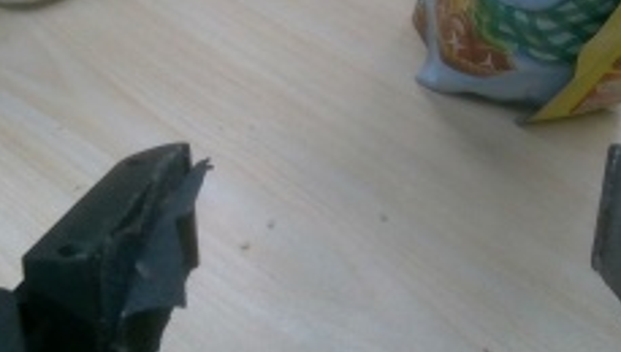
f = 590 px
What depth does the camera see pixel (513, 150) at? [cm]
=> 19.6 cm from the camera.
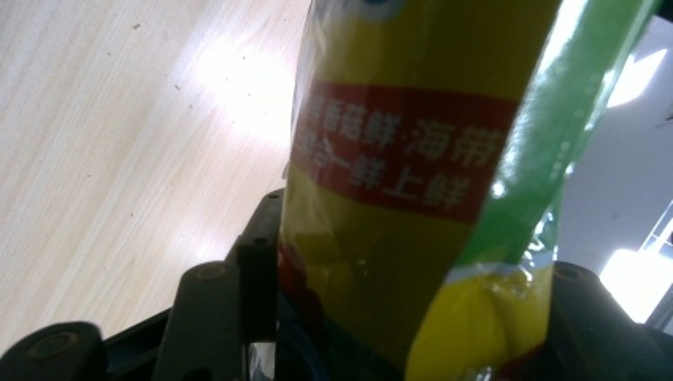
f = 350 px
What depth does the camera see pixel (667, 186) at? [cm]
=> 308.4 cm from the camera.
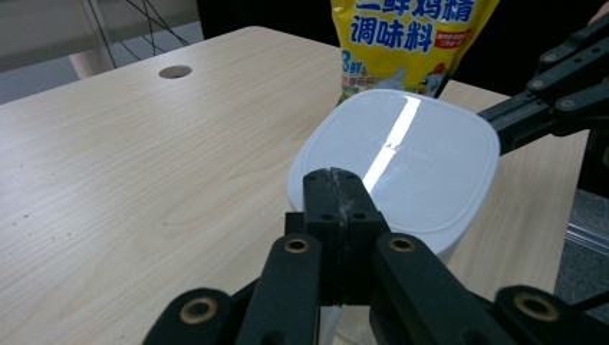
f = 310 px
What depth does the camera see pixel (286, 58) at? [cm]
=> 53.9 cm from the camera.
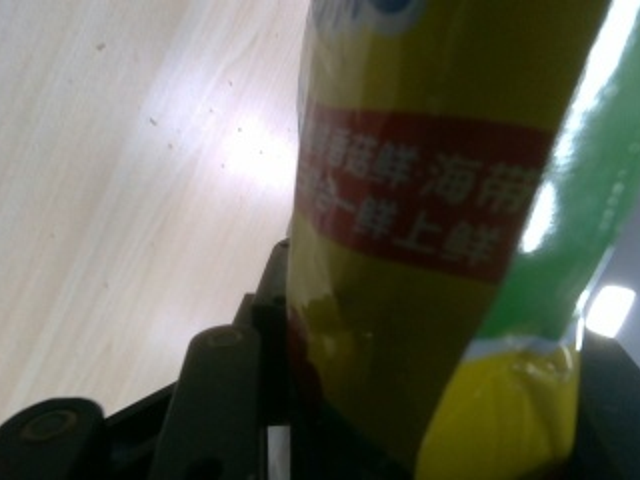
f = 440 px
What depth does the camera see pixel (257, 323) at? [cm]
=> 8.2 cm from the camera.
